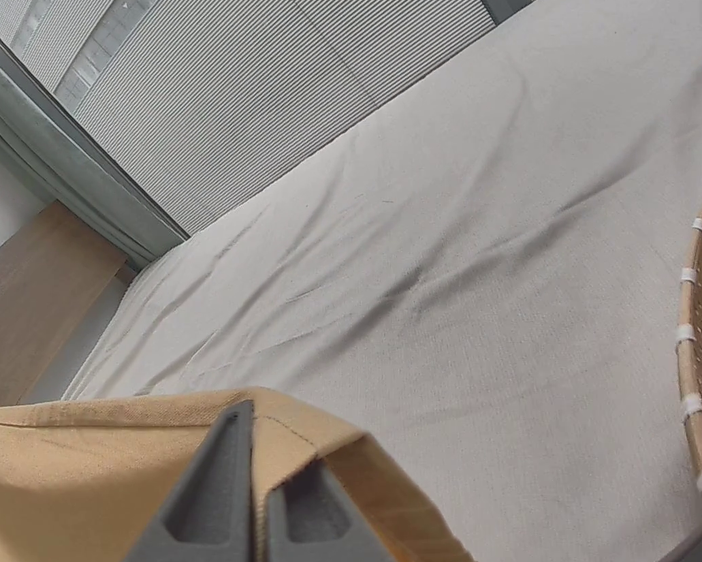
What distance is point column 558, row 188 from the camera at (meters)? Round it.
0.35 metres

What distance is point column 3, row 283 from the camera at (meters)? Round it.
0.79 metres

What distance is point column 543, row 461 from the camera at (meters)? Round it.
0.22 metres

What distance is point column 91, row 122 from the camera at (meters)? Round it.
1.02 metres

What distance is point column 152, row 161 from the camera at (meters)? Round it.
1.14 metres

What distance is point column 20, row 203 from the camera at (meters)? Round it.
0.94 metres

